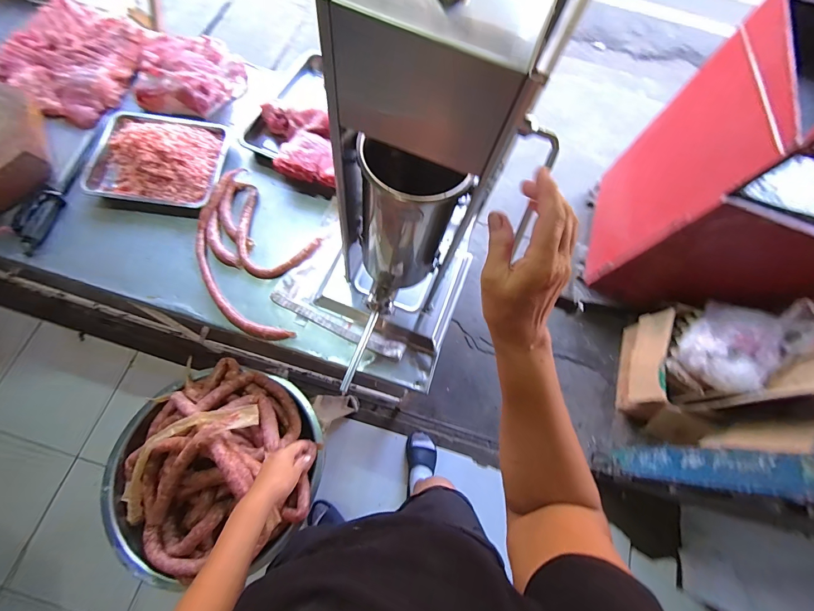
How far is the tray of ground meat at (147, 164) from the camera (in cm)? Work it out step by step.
Endpoints: (93, 156), (219, 177)
Actual size ≈ 30.8 cm
Size in the image = √((219 − 93)² + (177 − 156)²) = 128 px
Focal length ≈ 360 px
Depth = focal length × actual size ÷ size in the image = 360 × 30.8 ÷ 128 = 86.6 cm
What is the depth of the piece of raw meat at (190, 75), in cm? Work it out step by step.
Endpoints: (133, 83), (247, 82)
Actual size ≈ 30.8 cm
Size in the image = √((247 − 133)² + (83 − 82)²) = 114 px
Depth = focal length × actual size ÷ size in the image = 360 × 30.8 ÷ 114 = 97.3 cm
